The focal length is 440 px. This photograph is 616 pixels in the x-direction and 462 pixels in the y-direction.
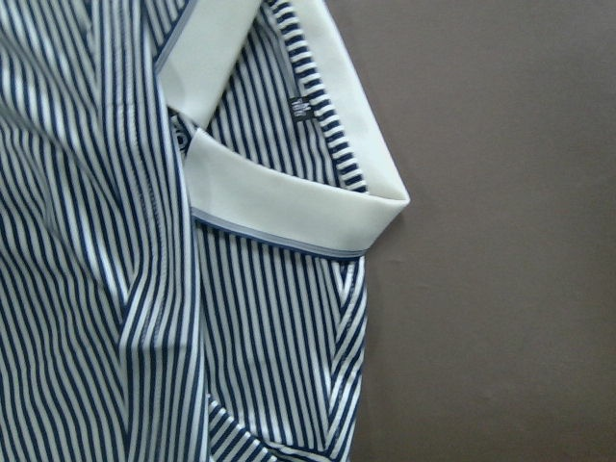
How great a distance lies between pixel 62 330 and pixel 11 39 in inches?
6.80

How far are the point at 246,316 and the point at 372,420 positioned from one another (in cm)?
9.1

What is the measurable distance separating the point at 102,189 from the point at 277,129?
0.11 m

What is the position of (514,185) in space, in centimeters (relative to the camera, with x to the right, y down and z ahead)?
(11.7, -2.5, 25.4)

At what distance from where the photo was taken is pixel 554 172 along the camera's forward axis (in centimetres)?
25.4

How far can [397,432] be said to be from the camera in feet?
0.82

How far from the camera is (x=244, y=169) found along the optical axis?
0.836 feet

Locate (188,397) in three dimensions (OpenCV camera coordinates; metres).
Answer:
(-0.065, 0.091, 0.240)

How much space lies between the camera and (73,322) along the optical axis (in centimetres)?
25.7

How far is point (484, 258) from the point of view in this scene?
253mm

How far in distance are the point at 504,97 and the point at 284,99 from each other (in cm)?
12.7

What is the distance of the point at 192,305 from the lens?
24.6 centimetres

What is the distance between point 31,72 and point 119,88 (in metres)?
0.06

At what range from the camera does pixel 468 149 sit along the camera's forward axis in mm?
256

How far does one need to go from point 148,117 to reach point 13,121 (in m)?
0.08

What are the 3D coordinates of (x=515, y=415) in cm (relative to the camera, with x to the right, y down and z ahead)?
(11.5, 10.4, 24.9)

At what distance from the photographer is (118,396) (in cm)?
25.2

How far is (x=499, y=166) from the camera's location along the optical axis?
25.5 cm
